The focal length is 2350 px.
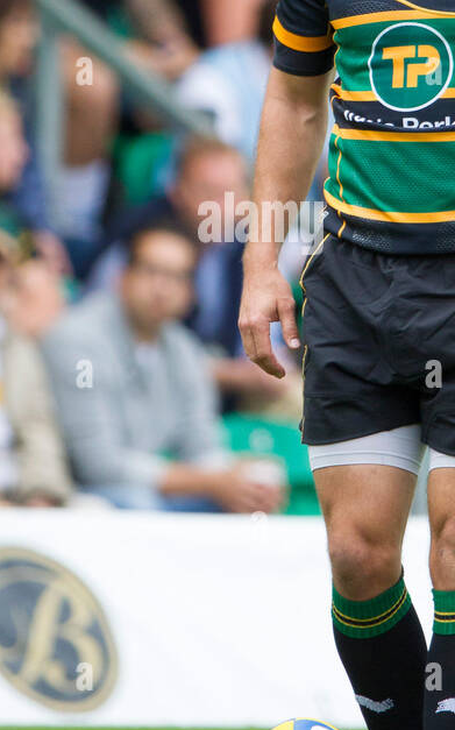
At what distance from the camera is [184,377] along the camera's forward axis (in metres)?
9.77

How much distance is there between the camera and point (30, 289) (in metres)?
9.79

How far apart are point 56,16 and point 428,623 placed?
10.8 ft

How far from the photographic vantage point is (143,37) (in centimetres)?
1111

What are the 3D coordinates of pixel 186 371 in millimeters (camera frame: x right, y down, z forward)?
(-169, 29, 9769)

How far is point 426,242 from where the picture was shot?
4.64 meters

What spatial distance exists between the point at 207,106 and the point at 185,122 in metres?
0.62

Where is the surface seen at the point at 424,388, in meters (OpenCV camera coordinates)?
(0.39, 0.05, 4.66)

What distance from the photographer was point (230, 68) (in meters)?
10.9

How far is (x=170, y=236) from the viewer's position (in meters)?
9.75

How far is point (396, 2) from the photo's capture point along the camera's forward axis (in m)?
4.64

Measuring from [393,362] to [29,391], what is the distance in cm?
496

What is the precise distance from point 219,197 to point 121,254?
52cm

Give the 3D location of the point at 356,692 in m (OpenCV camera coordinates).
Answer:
(0.27, 0.69, 5.01)

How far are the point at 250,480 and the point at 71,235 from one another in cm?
154

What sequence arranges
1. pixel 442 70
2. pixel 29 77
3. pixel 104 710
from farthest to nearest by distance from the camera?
pixel 29 77 > pixel 104 710 > pixel 442 70

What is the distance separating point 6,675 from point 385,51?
4.37 metres

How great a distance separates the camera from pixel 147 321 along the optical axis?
9.72m

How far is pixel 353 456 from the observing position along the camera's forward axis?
4730 millimetres

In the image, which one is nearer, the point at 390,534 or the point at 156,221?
the point at 390,534

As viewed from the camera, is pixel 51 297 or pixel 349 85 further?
pixel 51 297

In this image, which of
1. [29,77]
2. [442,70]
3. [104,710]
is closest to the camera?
[442,70]

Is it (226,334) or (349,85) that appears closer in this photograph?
(349,85)
